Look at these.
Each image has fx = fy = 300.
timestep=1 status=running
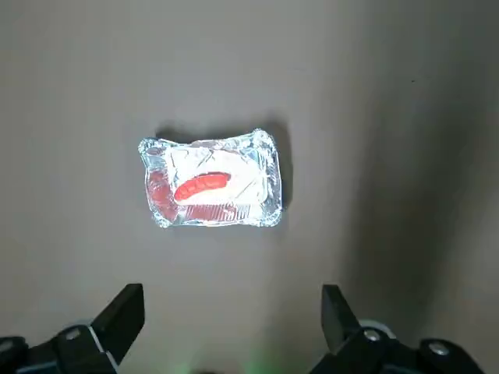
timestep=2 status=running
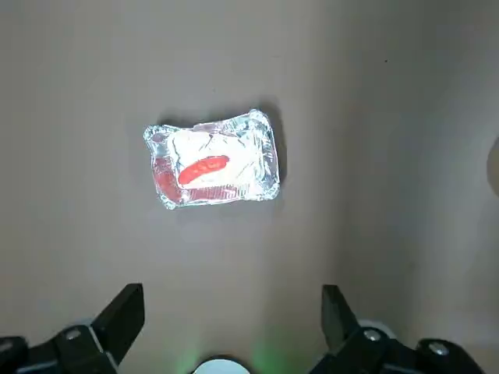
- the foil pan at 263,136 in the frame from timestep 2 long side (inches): 9
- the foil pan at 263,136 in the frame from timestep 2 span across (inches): 6
